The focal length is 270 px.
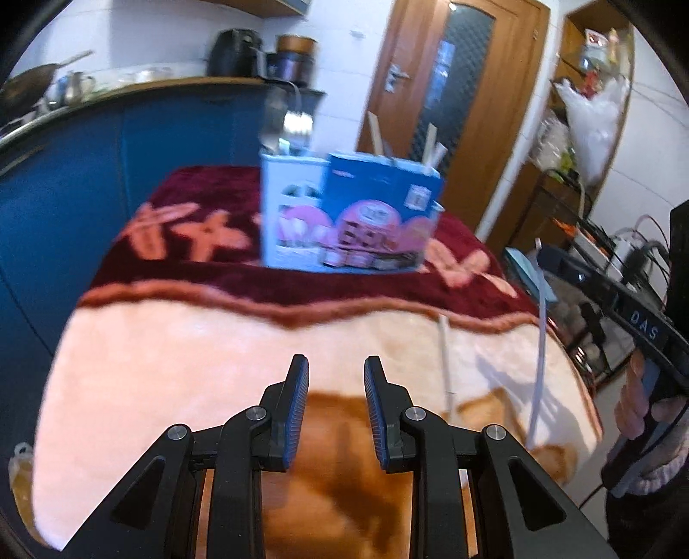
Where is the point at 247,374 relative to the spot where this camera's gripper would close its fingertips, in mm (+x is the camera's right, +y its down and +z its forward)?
(-65, 23, 45)

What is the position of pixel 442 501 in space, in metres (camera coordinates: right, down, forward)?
(0.024, 0.048, 0.043)

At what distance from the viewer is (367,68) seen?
108.4cm

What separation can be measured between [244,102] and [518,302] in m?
1.020

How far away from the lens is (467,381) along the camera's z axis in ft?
0.681

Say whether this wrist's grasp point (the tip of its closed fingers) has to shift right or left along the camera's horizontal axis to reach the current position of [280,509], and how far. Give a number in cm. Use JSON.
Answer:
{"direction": "left", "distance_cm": 3.3}

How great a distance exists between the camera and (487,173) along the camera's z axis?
1247 mm

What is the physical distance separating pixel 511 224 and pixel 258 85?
129.7cm

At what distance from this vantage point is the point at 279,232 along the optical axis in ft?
0.810

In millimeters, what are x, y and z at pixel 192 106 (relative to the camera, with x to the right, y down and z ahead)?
(-421, -540, 535)

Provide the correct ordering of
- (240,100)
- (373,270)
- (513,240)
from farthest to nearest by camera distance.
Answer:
(240,100) → (513,240) → (373,270)

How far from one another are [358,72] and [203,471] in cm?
168.8

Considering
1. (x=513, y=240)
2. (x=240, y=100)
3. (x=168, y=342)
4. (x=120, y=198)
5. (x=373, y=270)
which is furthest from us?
(x=240, y=100)

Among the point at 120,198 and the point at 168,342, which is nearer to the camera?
the point at 168,342

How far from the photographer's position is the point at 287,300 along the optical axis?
0.772 ft

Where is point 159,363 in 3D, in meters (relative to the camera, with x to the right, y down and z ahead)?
(-0.135, 0.053, 0.161)

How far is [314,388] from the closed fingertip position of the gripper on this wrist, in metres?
0.062

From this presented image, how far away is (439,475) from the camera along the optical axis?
5.2cm

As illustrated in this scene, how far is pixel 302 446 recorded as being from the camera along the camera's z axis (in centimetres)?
14.8

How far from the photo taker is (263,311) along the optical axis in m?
0.220

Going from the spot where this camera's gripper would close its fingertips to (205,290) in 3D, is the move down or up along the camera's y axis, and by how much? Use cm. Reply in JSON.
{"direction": "up", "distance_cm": 3.8}

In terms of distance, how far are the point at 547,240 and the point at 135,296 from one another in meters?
0.995

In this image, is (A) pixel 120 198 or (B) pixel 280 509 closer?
(B) pixel 280 509

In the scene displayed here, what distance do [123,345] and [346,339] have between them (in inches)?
7.47

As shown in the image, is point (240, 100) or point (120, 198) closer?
point (120, 198)

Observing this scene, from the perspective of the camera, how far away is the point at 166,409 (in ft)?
0.458

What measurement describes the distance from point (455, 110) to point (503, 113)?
0.284 m
